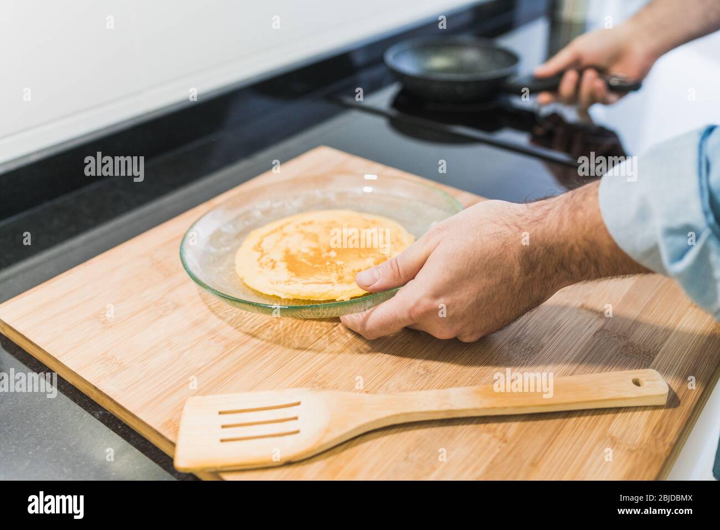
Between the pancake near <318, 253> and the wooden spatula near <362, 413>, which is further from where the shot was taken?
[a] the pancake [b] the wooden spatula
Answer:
a
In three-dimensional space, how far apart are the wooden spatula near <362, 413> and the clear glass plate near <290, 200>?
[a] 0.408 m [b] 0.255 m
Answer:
b
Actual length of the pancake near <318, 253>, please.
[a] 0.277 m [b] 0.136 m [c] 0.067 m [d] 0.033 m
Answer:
b
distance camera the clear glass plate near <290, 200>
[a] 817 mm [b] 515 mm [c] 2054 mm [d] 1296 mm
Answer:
a
